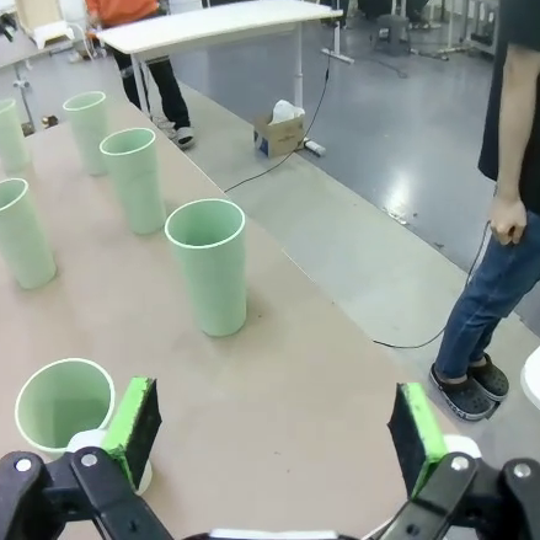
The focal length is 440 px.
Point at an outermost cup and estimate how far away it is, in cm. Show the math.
Location: (144, 213)
Opposite edges: (123, 131), (156, 230)
Span in the image = √((156 − 123)² + (230 − 131)²) = 104 px
Physical span ≈ 17.7 cm
Depth = focal length × physical span ÷ span in the image = 440 × 17.7 ÷ 104 = 74.9 cm
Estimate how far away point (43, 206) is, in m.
0.839
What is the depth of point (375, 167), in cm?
255.6
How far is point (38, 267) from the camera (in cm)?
64.1
